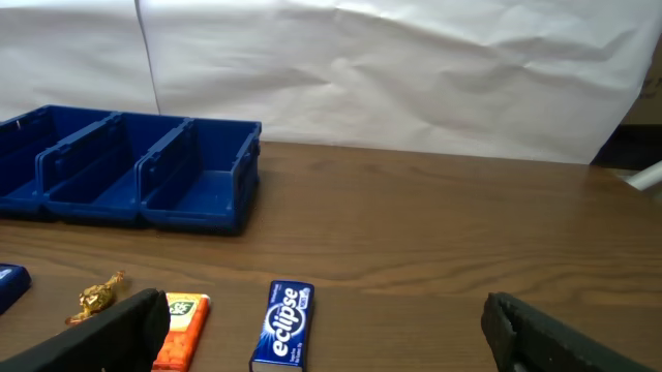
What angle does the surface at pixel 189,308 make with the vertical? 89°
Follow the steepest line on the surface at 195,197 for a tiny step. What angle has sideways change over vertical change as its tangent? 87°
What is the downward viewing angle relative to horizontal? 29°
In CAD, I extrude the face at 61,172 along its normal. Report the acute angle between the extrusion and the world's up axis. 87°
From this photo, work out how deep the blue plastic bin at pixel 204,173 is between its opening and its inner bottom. 7.9 cm
